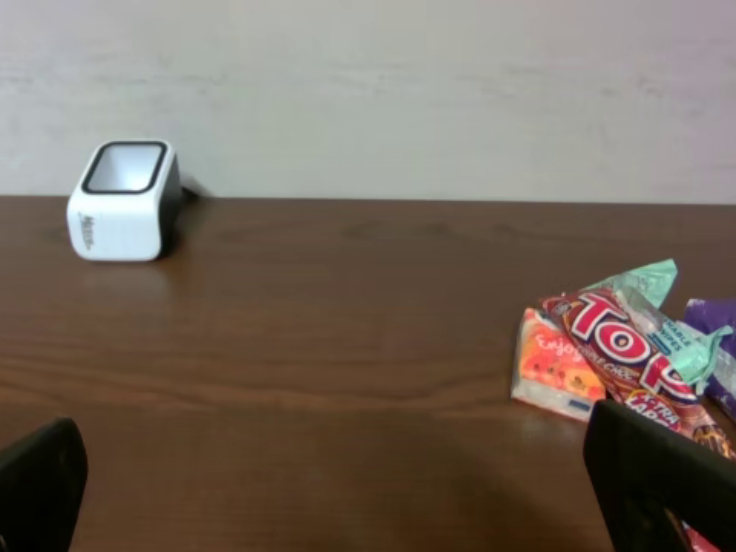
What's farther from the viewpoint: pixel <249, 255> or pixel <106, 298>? Pixel <249, 255>.
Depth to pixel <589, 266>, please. 19.7 inches.
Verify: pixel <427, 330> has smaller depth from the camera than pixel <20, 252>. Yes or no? Yes.
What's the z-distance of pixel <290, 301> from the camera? 16.8 inches.
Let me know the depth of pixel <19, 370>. 13.2 inches.
